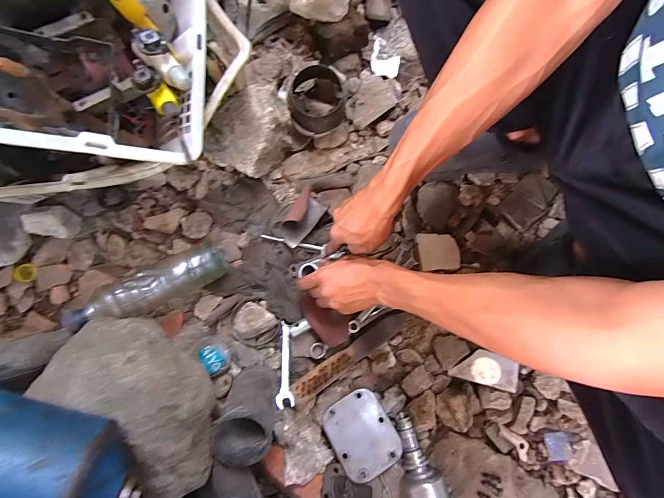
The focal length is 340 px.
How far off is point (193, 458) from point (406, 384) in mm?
320

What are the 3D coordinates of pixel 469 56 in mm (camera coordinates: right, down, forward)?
(111, -155, 277)

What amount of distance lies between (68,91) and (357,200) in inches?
15.83

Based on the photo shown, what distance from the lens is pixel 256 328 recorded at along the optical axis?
56.5 centimetres

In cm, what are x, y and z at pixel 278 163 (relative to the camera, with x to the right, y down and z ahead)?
(-10.0, -15.8, 63.4)

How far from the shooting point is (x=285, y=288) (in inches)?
22.26

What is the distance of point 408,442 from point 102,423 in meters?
0.399

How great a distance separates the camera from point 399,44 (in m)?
0.667

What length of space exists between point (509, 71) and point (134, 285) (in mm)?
518

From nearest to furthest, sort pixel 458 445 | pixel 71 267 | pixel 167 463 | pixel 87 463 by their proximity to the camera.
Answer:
pixel 87 463
pixel 167 463
pixel 458 445
pixel 71 267

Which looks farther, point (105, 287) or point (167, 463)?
point (105, 287)

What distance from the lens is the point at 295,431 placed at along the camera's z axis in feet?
1.726

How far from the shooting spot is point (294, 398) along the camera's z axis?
51.5 cm

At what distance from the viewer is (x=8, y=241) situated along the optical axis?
1.868ft

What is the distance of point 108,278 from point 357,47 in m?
0.604

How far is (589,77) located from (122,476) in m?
0.581

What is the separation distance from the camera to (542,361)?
24.2 cm

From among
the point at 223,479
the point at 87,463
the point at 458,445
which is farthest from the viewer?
the point at 458,445

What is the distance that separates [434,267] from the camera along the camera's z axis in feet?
1.881

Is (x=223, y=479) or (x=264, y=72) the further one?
(x=264, y=72)

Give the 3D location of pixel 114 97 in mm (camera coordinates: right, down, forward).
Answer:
(-268, -187, 422)

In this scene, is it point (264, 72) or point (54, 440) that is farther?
point (264, 72)

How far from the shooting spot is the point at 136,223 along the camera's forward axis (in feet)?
2.016
